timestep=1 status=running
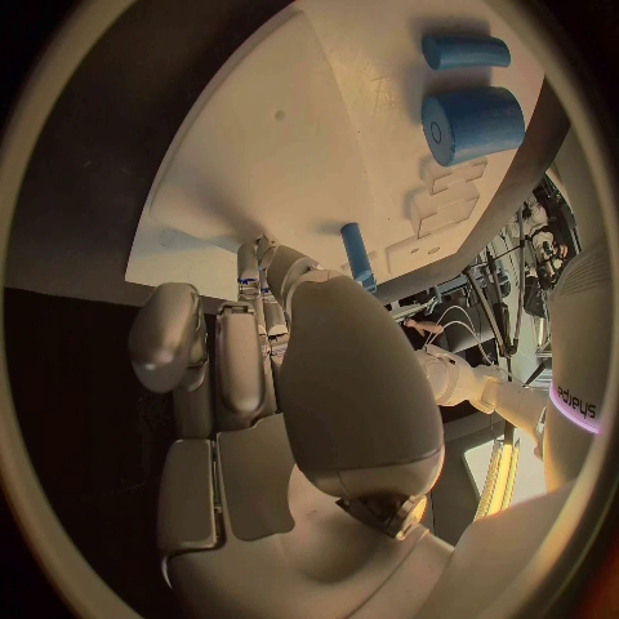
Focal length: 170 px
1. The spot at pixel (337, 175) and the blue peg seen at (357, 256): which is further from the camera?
the blue peg seen at (357, 256)
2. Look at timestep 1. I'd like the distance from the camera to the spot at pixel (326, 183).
109 millimeters
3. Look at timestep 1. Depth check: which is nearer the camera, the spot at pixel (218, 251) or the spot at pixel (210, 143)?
the spot at pixel (210, 143)
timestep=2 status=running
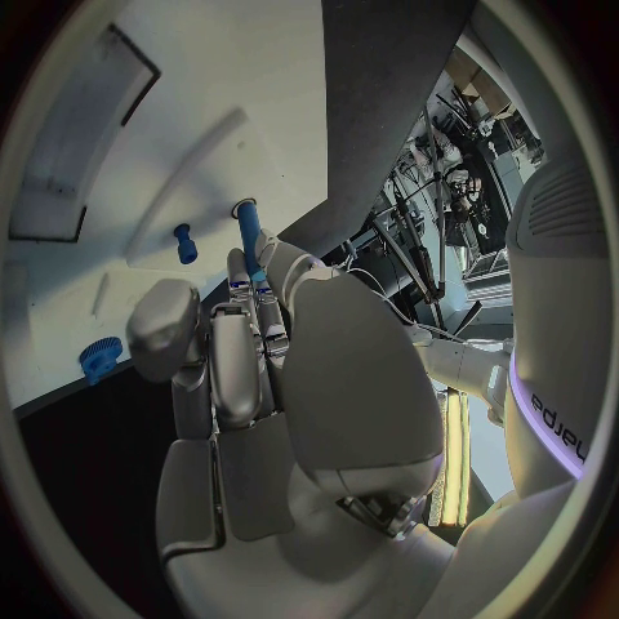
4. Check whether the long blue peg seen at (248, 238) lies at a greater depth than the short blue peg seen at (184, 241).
yes
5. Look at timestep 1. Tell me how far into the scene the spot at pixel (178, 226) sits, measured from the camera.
96 millimeters
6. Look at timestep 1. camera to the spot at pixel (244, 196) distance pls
98 millimeters
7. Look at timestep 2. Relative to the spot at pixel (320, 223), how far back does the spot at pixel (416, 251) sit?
311 millimeters
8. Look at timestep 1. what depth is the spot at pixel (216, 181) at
81 millimeters
